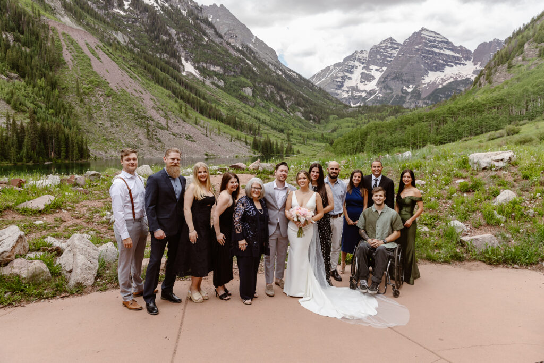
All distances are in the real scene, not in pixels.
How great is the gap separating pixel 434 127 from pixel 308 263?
65.4 metres

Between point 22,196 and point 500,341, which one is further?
point 22,196

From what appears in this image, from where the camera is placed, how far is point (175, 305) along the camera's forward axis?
4609mm

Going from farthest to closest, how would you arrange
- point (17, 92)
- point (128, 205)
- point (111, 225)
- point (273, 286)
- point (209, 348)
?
1. point (17, 92)
2. point (111, 225)
3. point (273, 286)
4. point (128, 205)
5. point (209, 348)

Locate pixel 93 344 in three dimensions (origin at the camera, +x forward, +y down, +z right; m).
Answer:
(3.52, 2.16, -2.37)

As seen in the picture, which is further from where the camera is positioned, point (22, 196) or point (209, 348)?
point (22, 196)

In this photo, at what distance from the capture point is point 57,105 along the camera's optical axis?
72.8m

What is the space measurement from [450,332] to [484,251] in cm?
402

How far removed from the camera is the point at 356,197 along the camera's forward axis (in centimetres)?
613

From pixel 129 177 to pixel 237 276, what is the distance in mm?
3173

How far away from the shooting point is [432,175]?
11.2m

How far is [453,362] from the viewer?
3279mm

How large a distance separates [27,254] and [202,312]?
161 inches

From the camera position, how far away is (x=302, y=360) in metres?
3.29

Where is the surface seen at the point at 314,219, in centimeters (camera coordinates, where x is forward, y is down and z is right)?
(518, 74, 83)

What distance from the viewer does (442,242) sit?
7.33 meters

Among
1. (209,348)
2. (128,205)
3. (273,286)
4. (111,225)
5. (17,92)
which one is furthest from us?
(17,92)

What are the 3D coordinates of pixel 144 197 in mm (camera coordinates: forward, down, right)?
(4590, 275, -2208)

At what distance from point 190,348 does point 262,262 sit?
12.5 feet

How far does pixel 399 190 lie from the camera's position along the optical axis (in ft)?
19.8

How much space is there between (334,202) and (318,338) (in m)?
3.01

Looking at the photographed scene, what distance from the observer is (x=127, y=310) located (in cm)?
440

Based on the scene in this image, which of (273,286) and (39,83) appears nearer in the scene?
(273,286)
